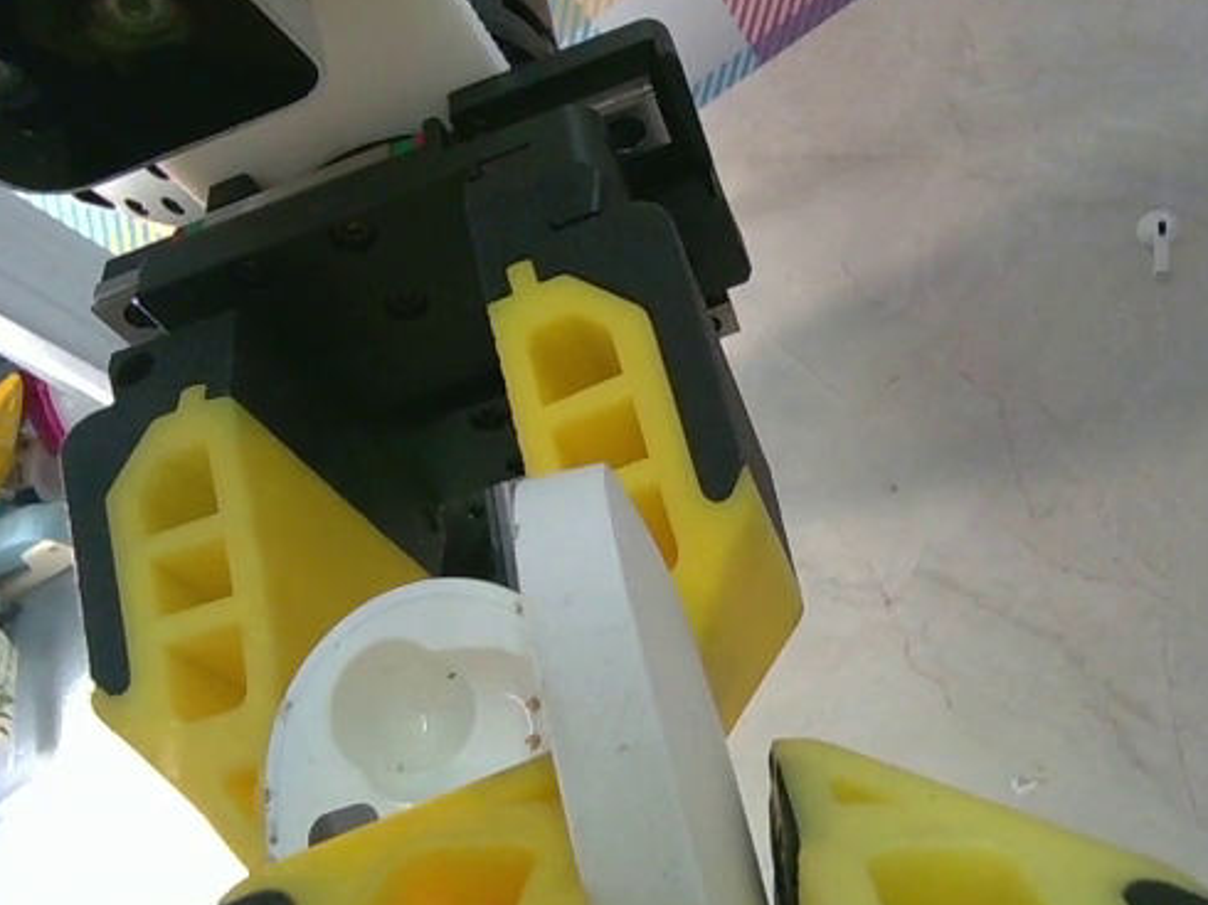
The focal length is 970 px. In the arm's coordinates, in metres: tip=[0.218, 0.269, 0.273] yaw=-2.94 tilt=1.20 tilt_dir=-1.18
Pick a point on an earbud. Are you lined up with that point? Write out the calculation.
Earbud: at (1157, 237)
Going straight down, the gripper lands at: (706, 788)
Offset right in the image ≈ 0.097 m
Offset up in the image ≈ 0.295 m
Image right, in the arm's axes = (cos(yaw), sin(yaw)) = (cos(-2.94), sin(-2.94)) = (-0.980, -0.200)
Image up, in the arm's axes = (-sin(yaw), cos(yaw)) = (0.200, -0.980)
Move = offset right × image right + offset up × image up = 0.097 × (-0.980, -0.200) + 0.295 × (0.200, -0.980) = (-0.036, -0.308) m
Target = tip + move = (0.218, 0.269) + (-0.036, -0.308) = (0.182, -0.039) m
Length of the move = √((-0.036)² + (-0.308)²) = 0.310 m
Lined up (within 0.02 m)? 0.310 ≥ 0.02, so no
